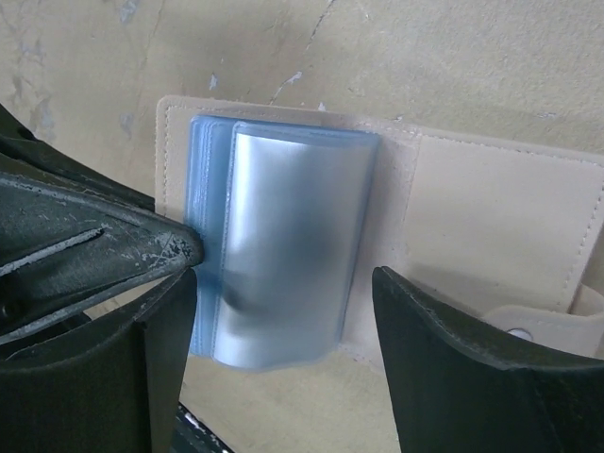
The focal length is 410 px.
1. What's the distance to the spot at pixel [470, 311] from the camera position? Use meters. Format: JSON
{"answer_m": 0.147}
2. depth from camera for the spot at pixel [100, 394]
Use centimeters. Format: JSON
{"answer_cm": 7.2}
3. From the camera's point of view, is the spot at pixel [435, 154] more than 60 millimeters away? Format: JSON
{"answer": true}
